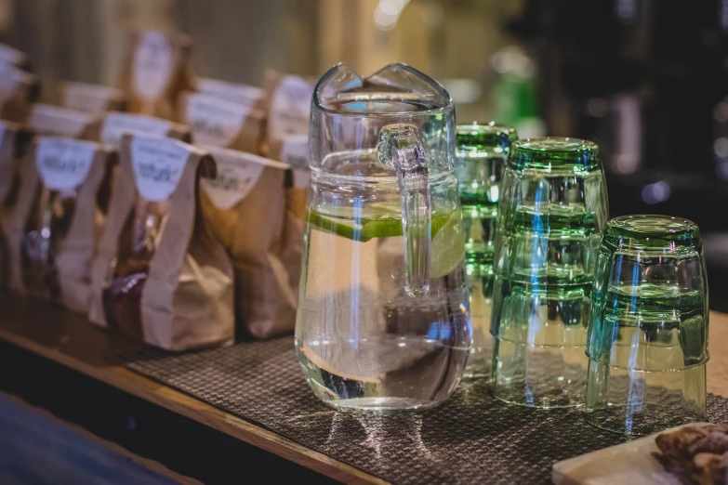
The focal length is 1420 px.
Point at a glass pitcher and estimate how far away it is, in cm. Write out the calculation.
Location: (382, 245)
Endpoints: (382, 70), (385, 412)
Span in pixels = √((385 − 382)² + (412 − 70)²) = 342 px
Real span ≈ 22.3 cm
Distance from the camera = focal length × real span / span in pixels = 1420 × 22.3 / 342 = 92.6 cm
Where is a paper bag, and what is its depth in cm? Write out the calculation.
Location: (162, 252)
Endpoints: (151, 137), (173, 348)
Span in pixels = √((173 − 151)² + (348 − 137)²) = 212 px
Real span ≈ 16.2 cm
Distance from the camera = focal length × real span / span in pixels = 1420 × 16.2 / 212 = 108.5 cm
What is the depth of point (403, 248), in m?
0.91
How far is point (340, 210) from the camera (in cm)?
92.2
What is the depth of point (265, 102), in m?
1.33
